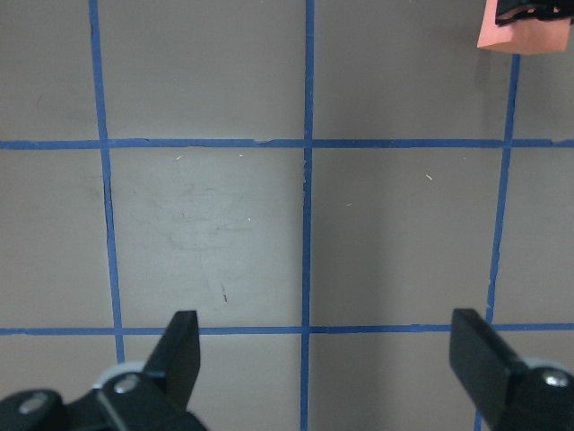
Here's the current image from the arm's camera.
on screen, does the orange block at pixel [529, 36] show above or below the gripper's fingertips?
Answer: The orange block at pixel [529, 36] appears above the gripper's fingertips in the image.
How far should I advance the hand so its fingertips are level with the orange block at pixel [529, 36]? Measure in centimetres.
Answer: About 30.2 cm, forward only.
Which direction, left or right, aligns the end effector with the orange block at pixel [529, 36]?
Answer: Going by the photo, right.
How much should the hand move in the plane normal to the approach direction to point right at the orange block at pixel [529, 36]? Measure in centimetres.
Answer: Go 21.7 cm right and 15.9 cm up.
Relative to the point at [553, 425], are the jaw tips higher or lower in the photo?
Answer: The jaw tips are higher in the photo.
